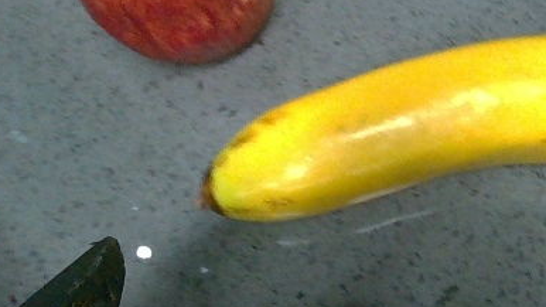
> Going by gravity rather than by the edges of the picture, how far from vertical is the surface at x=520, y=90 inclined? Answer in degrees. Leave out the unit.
78
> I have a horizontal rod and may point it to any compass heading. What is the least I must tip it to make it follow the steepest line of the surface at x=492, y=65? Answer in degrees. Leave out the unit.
10
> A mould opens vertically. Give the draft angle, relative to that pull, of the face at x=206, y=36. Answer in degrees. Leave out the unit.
1
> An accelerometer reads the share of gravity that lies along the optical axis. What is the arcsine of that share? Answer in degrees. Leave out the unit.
67
